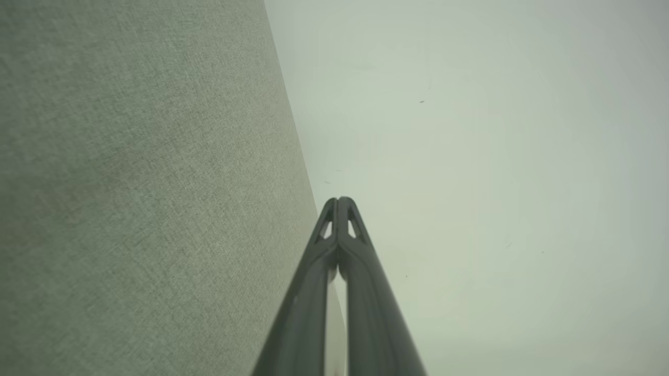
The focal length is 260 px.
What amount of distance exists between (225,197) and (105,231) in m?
0.10

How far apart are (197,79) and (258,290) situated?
0.695 ft

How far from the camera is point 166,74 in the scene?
0.589 ft

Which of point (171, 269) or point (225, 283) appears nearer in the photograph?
point (171, 269)

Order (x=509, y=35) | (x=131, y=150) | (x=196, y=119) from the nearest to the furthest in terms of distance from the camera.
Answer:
(x=131, y=150)
(x=196, y=119)
(x=509, y=35)

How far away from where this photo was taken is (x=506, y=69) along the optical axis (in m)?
0.43

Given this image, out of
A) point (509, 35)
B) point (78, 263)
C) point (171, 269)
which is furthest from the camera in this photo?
point (509, 35)

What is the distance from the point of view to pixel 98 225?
12.9 cm

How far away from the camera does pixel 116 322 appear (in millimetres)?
134

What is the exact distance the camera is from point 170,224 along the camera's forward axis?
17.1cm

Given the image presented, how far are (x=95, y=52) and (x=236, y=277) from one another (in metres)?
0.19

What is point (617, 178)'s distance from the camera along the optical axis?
0.48m

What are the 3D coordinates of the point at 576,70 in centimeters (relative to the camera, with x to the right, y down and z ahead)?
(41.6, -22.2, 41.3)

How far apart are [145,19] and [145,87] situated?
51 mm

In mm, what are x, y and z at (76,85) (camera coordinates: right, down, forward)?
(-133, -58, 122)

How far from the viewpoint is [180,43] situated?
19.5cm

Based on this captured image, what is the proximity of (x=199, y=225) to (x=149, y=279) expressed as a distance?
0.176ft

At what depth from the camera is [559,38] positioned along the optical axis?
1.306 feet

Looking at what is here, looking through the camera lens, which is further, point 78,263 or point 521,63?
point 521,63

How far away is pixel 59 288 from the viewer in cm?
11.1

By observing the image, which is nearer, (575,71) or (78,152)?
(78,152)

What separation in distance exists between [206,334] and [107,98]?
0.577 ft

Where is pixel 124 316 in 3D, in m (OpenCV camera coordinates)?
(-0.120, 0.067, 0.138)
